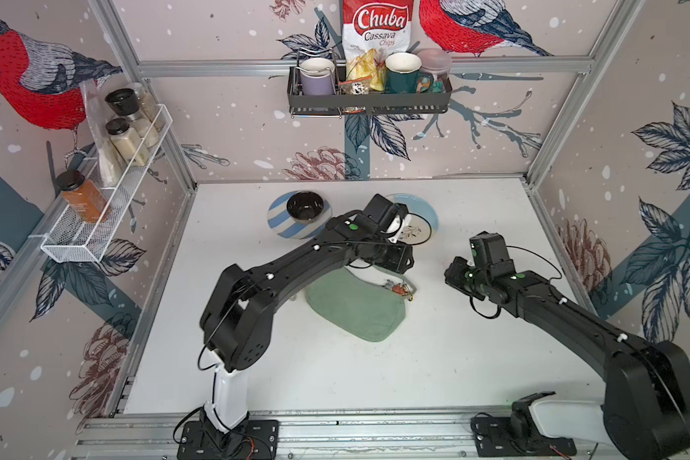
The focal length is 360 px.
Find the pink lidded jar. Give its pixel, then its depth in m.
(437, 63), 0.860 m
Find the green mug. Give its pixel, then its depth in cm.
(404, 72), 80.7 cm
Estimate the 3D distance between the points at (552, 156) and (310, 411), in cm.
104.2
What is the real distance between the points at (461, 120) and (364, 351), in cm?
75.5
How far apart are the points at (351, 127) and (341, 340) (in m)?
0.647
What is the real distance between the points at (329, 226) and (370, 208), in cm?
10.0
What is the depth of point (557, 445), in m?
0.732
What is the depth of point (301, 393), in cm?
81.0
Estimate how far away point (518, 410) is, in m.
0.677
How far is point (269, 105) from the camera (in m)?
1.063
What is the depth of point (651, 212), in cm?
79.9
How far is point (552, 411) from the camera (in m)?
0.597
